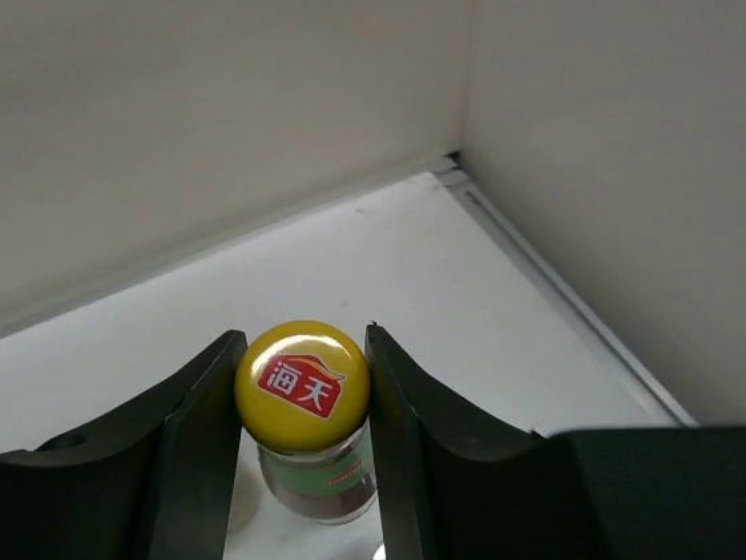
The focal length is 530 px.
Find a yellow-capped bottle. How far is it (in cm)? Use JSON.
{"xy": [303, 381], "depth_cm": 12.1}
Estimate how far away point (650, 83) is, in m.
0.394
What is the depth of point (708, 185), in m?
0.384
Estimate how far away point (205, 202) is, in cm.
60.3
